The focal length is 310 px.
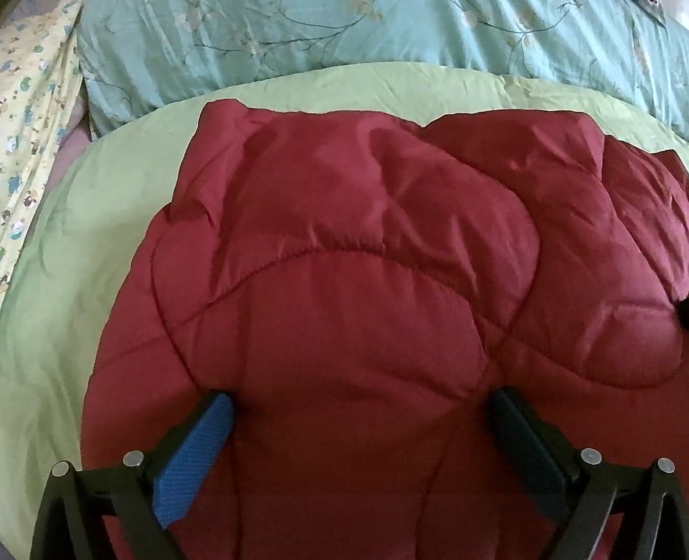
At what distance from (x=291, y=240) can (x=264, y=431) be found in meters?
0.081

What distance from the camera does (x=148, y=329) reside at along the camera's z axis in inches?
5.07

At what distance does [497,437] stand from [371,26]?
473mm

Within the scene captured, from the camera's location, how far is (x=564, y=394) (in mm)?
96

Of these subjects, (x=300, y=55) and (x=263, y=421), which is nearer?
(x=263, y=421)

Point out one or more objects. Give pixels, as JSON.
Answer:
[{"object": "dark red quilted jacket", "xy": [359, 311]}, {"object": "pale green bedsheet", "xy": [55, 311]}]

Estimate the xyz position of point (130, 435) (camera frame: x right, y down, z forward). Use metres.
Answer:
(-0.091, 0.063, 0.098)

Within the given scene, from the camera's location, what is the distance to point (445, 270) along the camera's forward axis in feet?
0.409

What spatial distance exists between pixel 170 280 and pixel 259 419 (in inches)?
3.13

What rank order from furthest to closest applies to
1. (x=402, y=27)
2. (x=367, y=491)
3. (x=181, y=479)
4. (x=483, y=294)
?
(x=402, y=27), (x=483, y=294), (x=367, y=491), (x=181, y=479)

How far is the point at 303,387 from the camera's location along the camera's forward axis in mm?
110

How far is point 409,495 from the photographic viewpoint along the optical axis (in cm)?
8.8

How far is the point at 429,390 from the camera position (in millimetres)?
106

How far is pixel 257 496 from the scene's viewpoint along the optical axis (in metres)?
0.093

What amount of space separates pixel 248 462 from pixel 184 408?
0.113 feet

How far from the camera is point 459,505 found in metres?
0.082

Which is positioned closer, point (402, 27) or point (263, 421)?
point (263, 421)

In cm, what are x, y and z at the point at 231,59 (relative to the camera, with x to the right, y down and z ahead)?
(-18.3, -35.1, 38.9)
